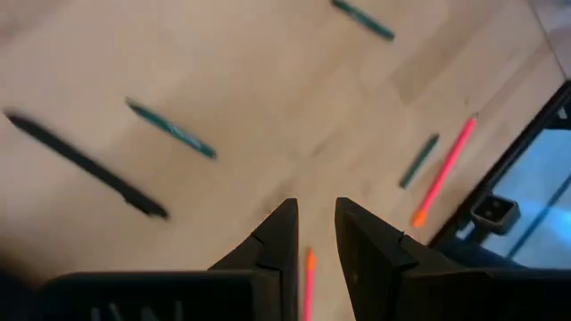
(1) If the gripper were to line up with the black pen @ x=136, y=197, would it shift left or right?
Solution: Left
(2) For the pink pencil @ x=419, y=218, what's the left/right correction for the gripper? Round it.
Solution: Right by 17 centimeters
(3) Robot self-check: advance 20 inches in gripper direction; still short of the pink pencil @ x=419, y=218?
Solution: No
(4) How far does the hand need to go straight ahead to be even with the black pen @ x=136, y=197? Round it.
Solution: 14 centimeters
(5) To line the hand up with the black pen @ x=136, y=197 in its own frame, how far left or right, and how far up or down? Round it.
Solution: Left by 15 centimeters, down by 6 centimeters
